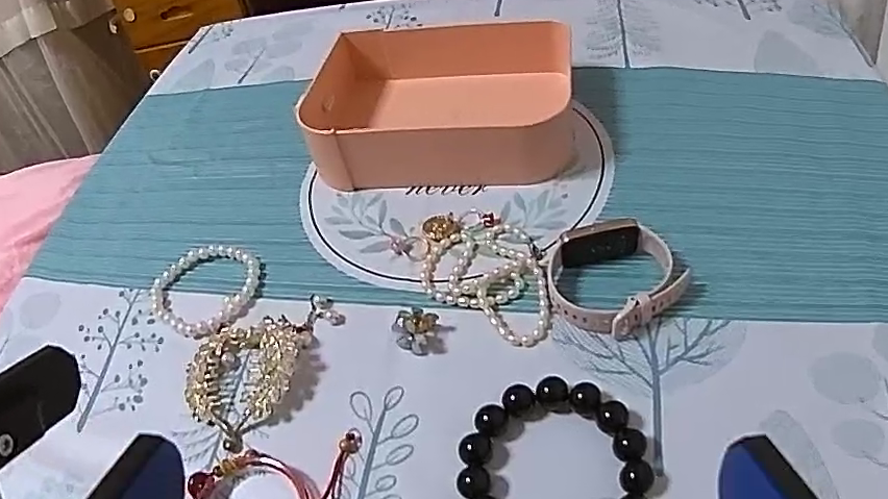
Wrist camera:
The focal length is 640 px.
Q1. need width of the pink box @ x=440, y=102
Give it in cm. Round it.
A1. About 19 centimeters, judging by the image.

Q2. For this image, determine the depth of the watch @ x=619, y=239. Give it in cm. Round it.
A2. Somewhere near 33 centimeters.

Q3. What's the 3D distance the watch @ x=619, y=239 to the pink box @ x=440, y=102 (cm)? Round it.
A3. My estimate is 19 centimeters.

